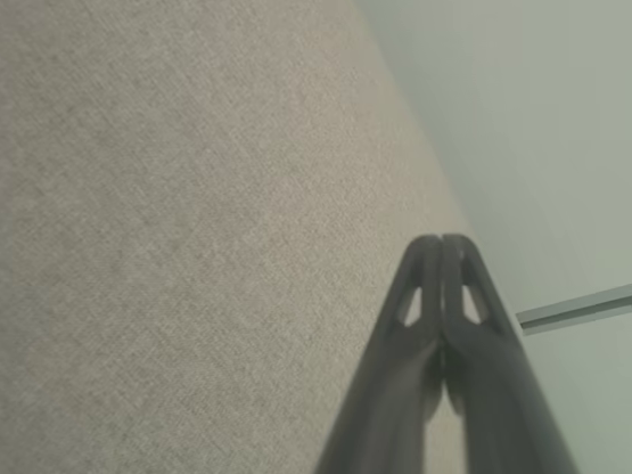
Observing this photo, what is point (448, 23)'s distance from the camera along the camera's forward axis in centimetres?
71.3

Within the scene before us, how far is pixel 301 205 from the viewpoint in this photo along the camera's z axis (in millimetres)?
273

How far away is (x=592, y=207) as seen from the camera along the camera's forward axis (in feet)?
2.64

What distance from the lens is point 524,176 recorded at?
80.9 cm

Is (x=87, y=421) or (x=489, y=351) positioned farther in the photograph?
(x=87, y=421)

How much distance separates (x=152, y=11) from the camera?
0.23m

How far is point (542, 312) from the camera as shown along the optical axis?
952 mm

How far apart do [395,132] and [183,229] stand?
0.763 ft

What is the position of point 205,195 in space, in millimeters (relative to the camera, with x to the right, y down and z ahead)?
(-40, -16, 226)

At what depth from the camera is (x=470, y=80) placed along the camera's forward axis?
748 millimetres

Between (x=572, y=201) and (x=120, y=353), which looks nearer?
(x=120, y=353)

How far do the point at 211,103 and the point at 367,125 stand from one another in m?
0.15

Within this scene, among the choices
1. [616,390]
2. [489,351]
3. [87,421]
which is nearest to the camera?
[489,351]

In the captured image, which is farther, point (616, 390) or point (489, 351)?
point (616, 390)

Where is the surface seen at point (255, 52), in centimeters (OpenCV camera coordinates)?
(-2.8, -8.9, 28.0)

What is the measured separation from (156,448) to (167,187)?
0.09m

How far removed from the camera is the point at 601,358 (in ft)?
3.21

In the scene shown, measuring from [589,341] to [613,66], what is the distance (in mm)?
523

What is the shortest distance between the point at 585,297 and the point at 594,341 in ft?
0.35

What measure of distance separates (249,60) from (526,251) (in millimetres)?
728

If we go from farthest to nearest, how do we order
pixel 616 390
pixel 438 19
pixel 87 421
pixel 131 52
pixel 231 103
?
pixel 616 390 → pixel 438 19 → pixel 231 103 → pixel 131 52 → pixel 87 421

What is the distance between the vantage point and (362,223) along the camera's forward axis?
0.32 m

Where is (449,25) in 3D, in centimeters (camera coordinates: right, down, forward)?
(17.4, -28.1, 71.3)
